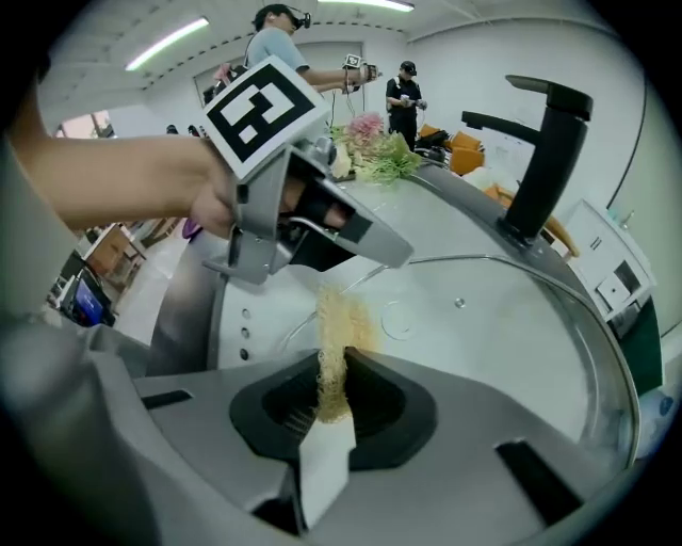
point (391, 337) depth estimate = 22cm
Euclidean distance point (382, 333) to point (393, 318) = 3cm
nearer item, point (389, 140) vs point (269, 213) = Point (269, 213)
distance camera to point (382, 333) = 23cm
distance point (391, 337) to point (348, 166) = 28cm
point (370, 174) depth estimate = 25cm
